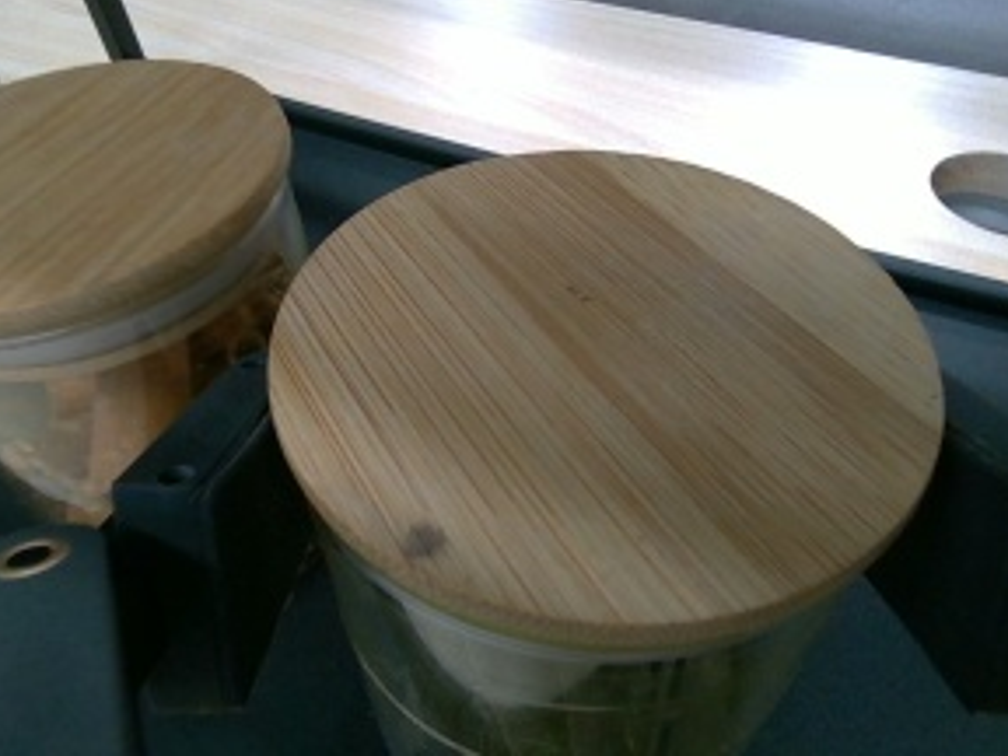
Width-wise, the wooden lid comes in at 6cm.
